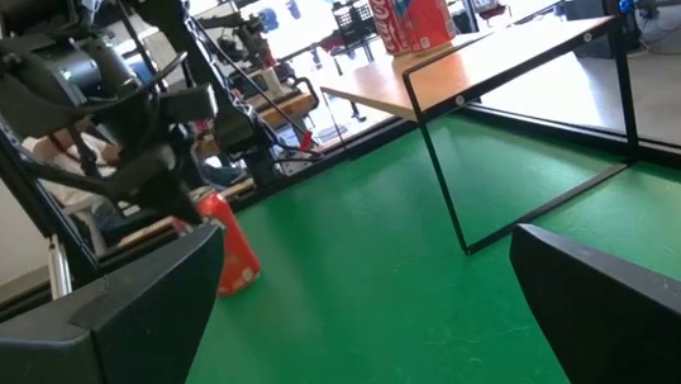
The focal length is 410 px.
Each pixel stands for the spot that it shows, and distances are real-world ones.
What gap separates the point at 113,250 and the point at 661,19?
370.8 cm

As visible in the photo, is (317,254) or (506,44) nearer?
(506,44)

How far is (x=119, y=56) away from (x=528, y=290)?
423mm

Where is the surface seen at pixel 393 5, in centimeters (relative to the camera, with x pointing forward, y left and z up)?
(53.6, -7.0, 24.7)

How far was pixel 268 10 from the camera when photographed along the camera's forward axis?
326.3cm

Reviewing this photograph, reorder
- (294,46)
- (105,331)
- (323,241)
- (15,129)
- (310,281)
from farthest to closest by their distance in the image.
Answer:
(294,46) > (323,241) > (310,281) > (15,129) > (105,331)

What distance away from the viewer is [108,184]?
1.213 feet

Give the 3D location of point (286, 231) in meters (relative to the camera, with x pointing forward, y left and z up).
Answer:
(0.606, 0.079, -0.057)

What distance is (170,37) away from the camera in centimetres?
60.9

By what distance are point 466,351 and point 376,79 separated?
36.0cm

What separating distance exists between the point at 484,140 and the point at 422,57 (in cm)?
16.5

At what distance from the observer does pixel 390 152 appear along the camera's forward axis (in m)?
0.723

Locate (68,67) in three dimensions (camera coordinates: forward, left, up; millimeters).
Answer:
(328, 221, 101)

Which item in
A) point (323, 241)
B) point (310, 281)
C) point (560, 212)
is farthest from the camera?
point (323, 241)

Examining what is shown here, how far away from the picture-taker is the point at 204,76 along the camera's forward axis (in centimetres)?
64.5

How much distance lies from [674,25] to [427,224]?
3.492 meters

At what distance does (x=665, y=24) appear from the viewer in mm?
2880

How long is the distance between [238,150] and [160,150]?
1.157 ft

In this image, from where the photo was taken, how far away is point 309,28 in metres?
3.311

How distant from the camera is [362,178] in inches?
26.45

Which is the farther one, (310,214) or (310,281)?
(310,214)

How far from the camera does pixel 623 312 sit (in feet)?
0.235

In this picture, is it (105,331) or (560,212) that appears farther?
(560,212)
